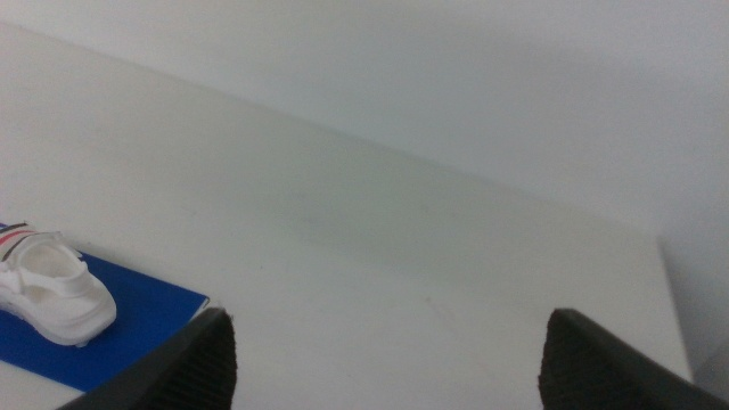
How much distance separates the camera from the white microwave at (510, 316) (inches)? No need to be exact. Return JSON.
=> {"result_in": null}
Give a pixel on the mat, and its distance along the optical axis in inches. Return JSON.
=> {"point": [136, 330], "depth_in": 15}
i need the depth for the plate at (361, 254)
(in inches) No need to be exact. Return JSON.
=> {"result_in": null}
